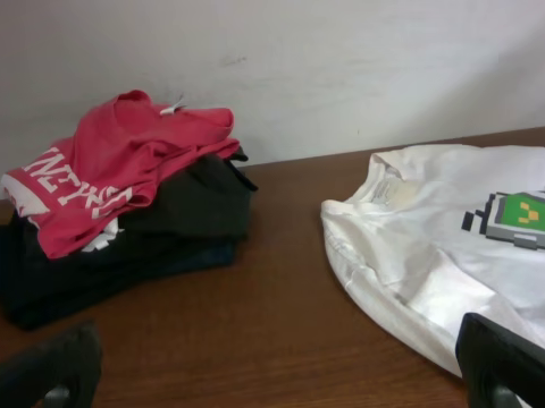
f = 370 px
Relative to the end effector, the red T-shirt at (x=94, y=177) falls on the left.
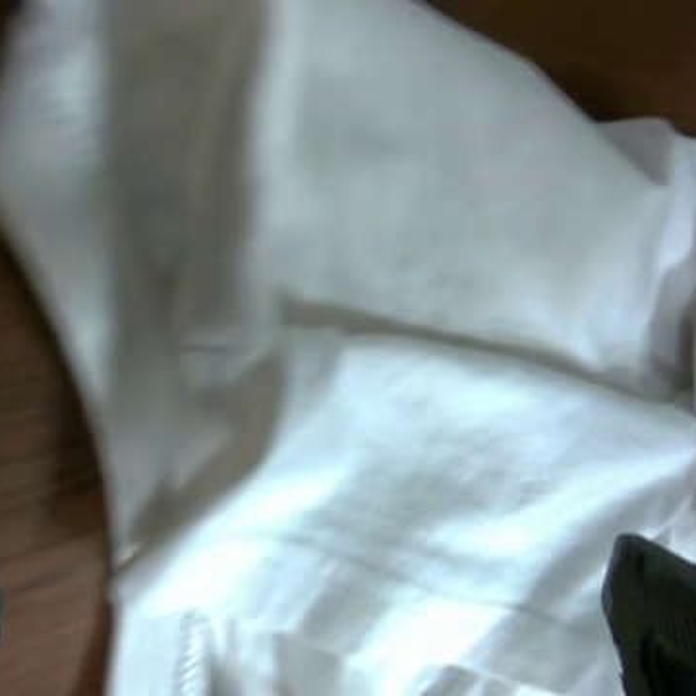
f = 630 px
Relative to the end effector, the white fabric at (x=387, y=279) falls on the right.
